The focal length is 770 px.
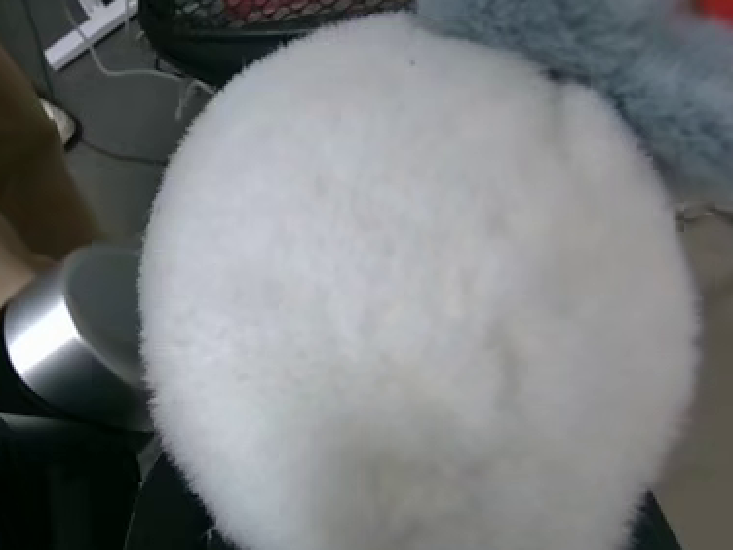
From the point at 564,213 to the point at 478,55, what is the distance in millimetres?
16

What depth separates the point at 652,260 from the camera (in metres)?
0.064

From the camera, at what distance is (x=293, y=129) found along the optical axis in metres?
0.062

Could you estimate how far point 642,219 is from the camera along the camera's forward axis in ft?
0.212

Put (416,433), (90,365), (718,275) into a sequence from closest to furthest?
(416,433)
(718,275)
(90,365)

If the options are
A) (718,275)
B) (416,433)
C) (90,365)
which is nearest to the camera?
(416,433)

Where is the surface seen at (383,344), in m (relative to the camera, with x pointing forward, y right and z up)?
(0.057, 0.001, -0.005)

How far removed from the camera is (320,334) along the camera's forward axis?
57mm

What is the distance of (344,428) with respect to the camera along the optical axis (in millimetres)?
57

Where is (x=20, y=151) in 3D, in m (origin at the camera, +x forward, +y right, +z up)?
(0.872, -0.413, 0.148)

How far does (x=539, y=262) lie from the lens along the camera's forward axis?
0.194ft

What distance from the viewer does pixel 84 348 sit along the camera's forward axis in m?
0.271

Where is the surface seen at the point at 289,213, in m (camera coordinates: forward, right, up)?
(0.059, -0.006, 0.005)

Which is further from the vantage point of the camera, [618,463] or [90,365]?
[90,365]

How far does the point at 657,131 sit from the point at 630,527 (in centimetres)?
3.3

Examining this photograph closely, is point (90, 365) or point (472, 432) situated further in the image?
point (90, 365)

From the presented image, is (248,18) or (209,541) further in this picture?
(248,18)

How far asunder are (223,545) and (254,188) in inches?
1.14

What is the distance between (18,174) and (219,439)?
0.925m

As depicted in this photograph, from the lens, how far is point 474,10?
2.60 inches

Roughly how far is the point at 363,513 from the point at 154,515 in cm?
2.0

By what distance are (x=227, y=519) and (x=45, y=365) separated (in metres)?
0.234

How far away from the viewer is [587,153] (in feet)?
0.209
